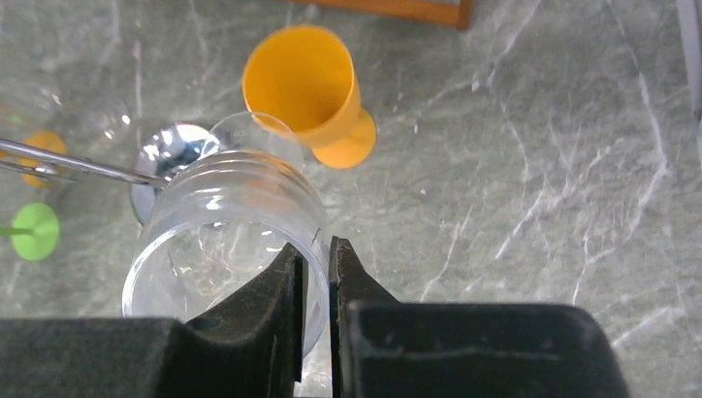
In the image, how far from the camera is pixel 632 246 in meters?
0.41

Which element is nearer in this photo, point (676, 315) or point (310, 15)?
point (676, 315)

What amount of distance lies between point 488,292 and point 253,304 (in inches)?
15.01

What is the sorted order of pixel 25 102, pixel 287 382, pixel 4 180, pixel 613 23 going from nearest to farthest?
pixel 287 382 < pixel 25 102 < pixel 613 23 < pixel 4 180

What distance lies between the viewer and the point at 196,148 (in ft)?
1.56

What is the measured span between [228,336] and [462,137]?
0.41m

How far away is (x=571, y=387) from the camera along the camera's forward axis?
3.1 centimetres

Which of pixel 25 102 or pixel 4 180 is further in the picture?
pixel 4 180

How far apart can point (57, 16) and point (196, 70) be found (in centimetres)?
23.3

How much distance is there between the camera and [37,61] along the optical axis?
1.800 feet

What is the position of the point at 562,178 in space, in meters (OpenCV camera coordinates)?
(0.209, -0.021, 0.420)

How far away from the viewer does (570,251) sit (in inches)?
16.30

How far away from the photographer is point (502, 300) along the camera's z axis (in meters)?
0.42

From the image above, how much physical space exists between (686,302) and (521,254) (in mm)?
148

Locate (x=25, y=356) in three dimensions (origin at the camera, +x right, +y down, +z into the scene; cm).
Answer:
(-2.5, 1.2, 3.1)

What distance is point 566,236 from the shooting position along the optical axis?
41.5cm

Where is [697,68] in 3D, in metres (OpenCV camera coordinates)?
(0.331, -0.125, 0.406)

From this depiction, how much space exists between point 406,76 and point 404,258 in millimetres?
195

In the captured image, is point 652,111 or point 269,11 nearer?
point 652,111

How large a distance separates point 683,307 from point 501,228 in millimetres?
172

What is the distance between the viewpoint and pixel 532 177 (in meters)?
0.42

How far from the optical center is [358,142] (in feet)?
1.44

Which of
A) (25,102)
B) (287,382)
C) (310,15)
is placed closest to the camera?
(287,382)
